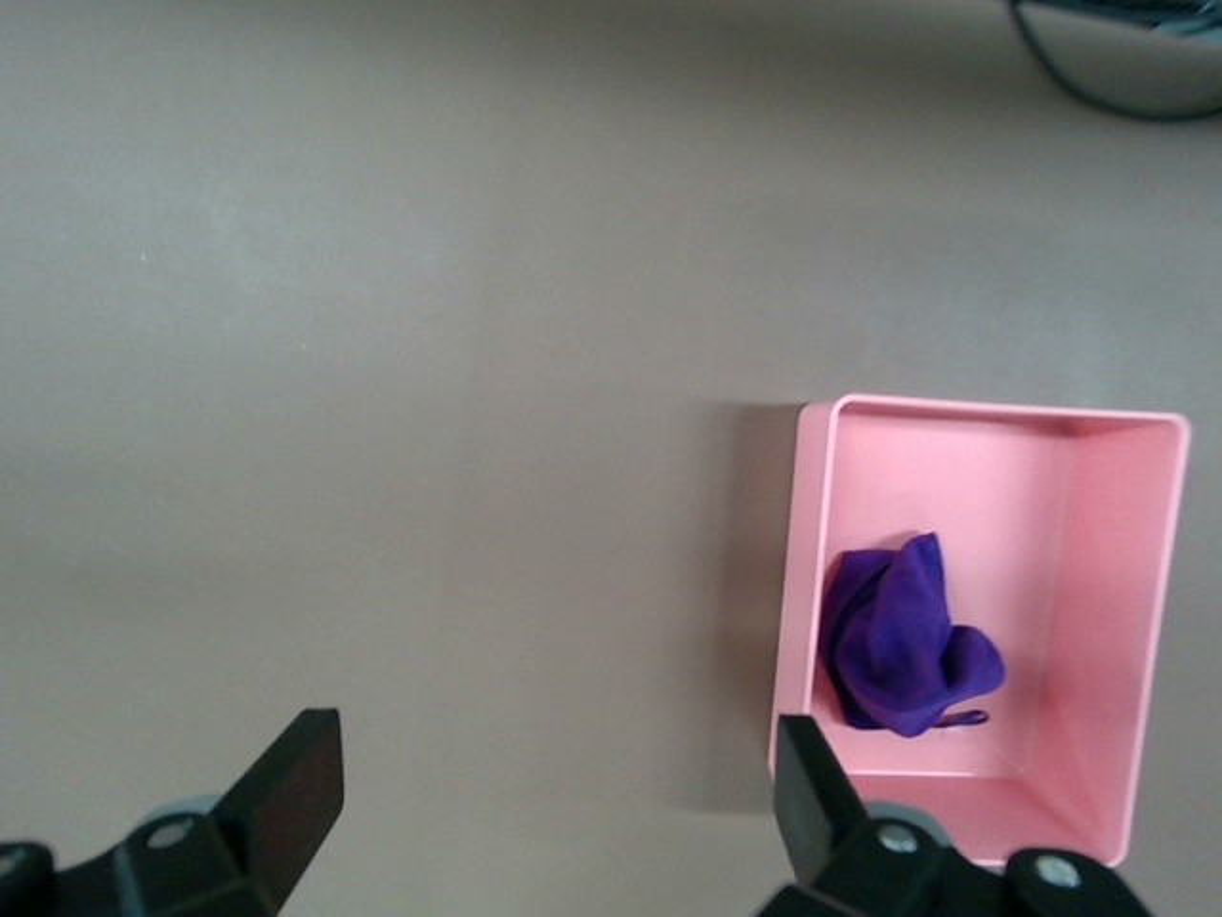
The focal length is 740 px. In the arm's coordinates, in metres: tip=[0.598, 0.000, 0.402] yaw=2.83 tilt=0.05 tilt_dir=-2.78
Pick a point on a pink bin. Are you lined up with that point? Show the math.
Pink bin: at (812, 575)
Spot straight below the gripper: (576, 494)
Offset right in the picture ≈ 0.157 m
Offset up in the picture ≈ -0.048 m
Picture right, in the arm's axes = (cos(yaw), sin(yaw)) = (cos(2.83), sin(2.83)) = (-0.952, 0.307)
Picture up, in the arm's axes = (-sin(yaw), cos(yaw)) = (-0.307, -0.952)
Move = offset right × picture right + offset up × picture up = 0.157 × (-0.952, 0.307) + (-0.048) × (-0.307, -0.952) = (-0.135, 0.094) m
New position = tip + move = (0.598, 0.000) + (-0.135, 0.094) = (0.463, 0.094) m
Length of the move = √((-0.135)² + 0.094²) = 0.165 m
Lined up (within 0.02 m)? 0.165 ≥ 0.02, so no
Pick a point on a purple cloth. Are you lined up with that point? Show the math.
Purple cloth: at (902, 640)
Spot straight below the gripper: (576, 494)
Offset right in the picture ≈ 0.224 m
Offset up in the picture ≈ -0.098 m
Picture right, in the arm's axes = (cos(yaw), sin(yaw)) = (cos(2.83), sin(2.83)) = (-0.952, 0.307)
Picture up, in the arm's axes = (-sin(yaw), cos(yaw)) = (-0.307, -0.952)
Move = offset right × picture right + offset up × picture up = 0.224 × (-0.952, 0.307) + (-0.098) × (-0.307, -0.952) = (-0.183, 0.162) m
New position = tip + move = (0.598, 0.000) + (-0.183, 0.162) = (0.415, 0.162) m
Length of the move = √((-0.183)² + 0.162²) = 0.244 m
Lined up (within 0.02 m)? 0.244 ≥ 0.02, so no
